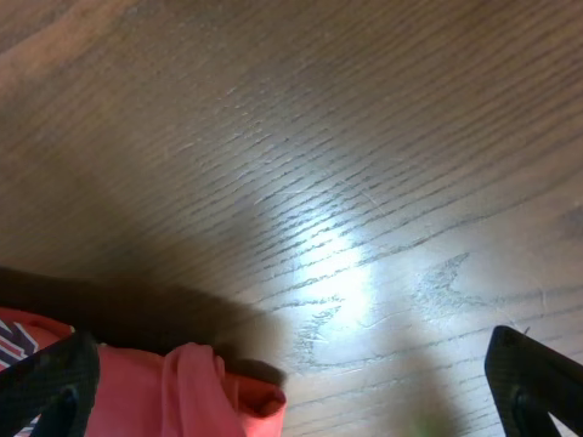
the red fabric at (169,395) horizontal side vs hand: left
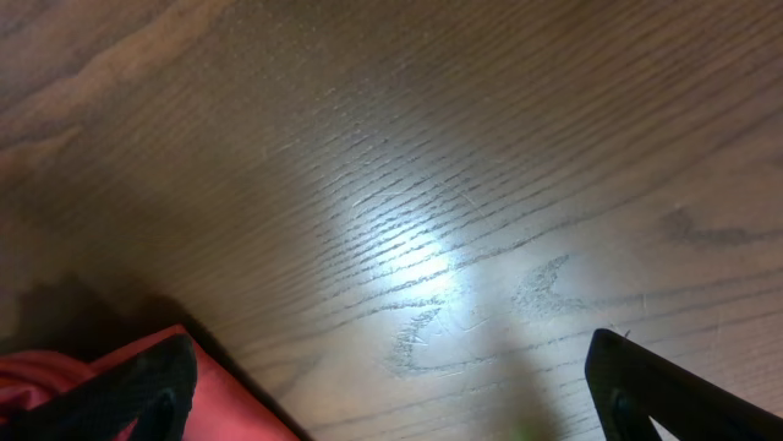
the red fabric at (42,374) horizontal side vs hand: left
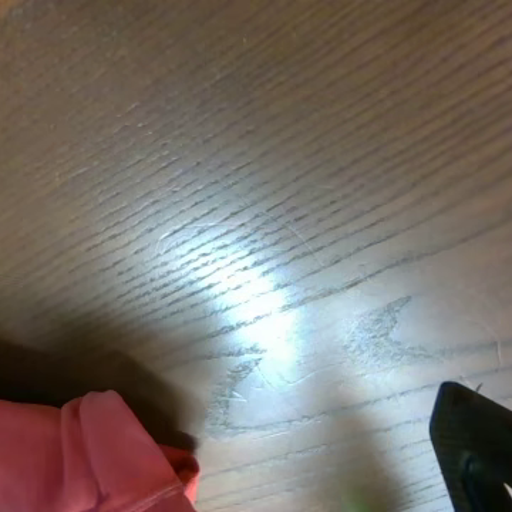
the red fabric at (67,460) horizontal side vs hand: left
